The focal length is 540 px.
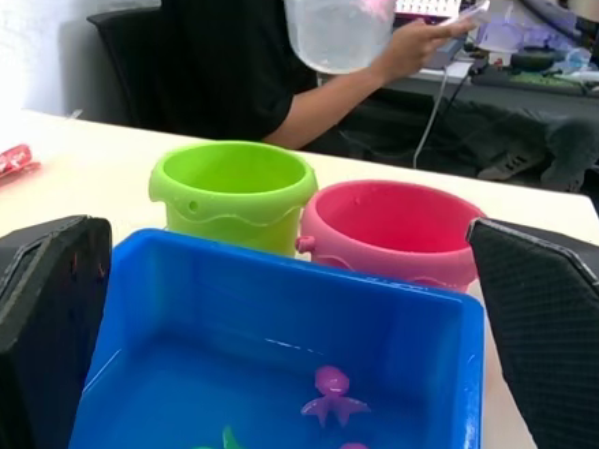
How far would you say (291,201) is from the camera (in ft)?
1.135

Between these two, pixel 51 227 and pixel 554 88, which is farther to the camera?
pixel 554 88

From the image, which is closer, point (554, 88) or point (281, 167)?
point (281, 167)

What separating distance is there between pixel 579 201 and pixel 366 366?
39.7cm

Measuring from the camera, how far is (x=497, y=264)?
3.57 inches

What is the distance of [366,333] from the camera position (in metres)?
0.282

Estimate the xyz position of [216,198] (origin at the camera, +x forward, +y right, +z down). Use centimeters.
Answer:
(32.8, -5.2, -1.5)

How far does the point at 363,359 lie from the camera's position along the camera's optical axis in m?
0.287

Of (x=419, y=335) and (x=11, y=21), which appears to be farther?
(x=11, y=21)

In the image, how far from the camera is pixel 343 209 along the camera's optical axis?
36.8 cm

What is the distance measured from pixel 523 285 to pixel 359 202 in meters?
0.295

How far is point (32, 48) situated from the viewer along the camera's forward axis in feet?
2.890

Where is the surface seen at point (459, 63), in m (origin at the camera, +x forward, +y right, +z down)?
(1.184, 0.336, -0.340)

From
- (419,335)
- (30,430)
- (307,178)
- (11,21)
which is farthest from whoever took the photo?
(11,21)

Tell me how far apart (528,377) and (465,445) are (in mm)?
132

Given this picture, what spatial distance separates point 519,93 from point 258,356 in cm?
95.7

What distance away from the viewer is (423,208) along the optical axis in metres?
0.377

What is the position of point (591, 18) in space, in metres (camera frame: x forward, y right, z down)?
(0.347, 0.178, -0.125)

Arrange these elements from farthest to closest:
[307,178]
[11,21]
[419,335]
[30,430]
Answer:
[11,21] → [307,178] → [419,335] → [30,430]

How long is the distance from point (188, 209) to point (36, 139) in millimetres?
411

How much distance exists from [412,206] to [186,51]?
645 millimetres

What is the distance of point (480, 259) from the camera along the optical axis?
0.097 meters

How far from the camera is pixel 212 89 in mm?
883
